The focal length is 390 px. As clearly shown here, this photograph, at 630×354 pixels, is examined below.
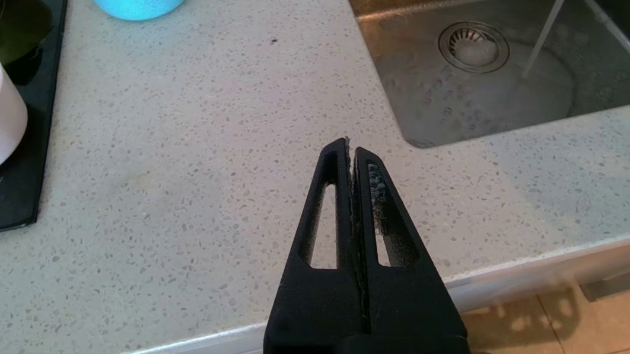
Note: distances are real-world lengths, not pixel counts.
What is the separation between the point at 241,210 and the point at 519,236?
0.199 m

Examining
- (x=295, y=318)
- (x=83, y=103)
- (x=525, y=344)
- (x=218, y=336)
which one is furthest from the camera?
(x=525, y=344)

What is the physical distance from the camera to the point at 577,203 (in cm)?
28.0

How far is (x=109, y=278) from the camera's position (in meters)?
0.268

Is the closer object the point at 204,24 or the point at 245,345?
the point at 245,345

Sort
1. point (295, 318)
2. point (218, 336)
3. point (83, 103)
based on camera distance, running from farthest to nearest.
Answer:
point (83, 103), point (218, 336), point (295, 318)

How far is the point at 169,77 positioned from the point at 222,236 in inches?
6.49

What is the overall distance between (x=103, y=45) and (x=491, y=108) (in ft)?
1.780

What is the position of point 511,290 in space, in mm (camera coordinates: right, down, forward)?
(158, 91, 313)

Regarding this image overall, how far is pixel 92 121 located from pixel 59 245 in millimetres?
110

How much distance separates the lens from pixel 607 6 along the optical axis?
0.669m

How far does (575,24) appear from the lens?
2.229 ft

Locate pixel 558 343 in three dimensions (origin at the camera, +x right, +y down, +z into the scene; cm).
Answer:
(54.7, 37.5, 87.5)

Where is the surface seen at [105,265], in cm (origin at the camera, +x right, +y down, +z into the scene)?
(-14.9, 6.3, 27.2)

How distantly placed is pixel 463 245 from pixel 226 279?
6.51 inches

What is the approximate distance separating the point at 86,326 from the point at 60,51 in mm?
265

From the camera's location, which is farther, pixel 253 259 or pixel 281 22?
pixel 281 22

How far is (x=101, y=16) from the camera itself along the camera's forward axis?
386 millimetres

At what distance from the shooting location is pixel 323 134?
31.6 cm

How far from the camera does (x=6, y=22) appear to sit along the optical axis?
37.5cm

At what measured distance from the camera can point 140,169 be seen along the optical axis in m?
0.307

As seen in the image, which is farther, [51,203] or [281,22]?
[281,22]

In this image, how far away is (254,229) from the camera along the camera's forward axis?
0.281 m
